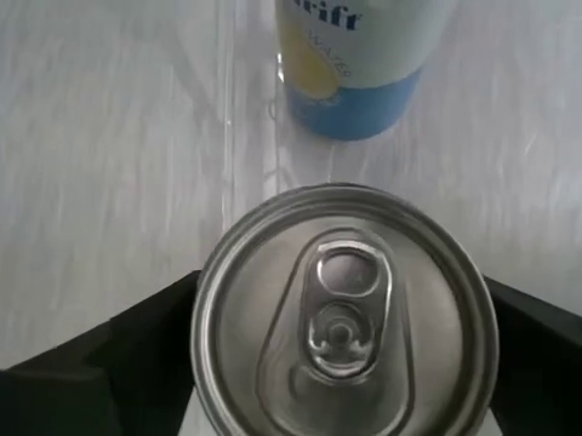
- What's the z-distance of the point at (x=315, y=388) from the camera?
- 2.9 in
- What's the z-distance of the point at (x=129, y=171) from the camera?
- 8.5 in
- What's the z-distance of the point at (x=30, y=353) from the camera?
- 7.7 in
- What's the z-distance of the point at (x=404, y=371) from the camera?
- 3.0 in
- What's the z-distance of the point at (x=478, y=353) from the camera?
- 3.0 in
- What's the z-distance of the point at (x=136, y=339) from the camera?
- 2.7 in
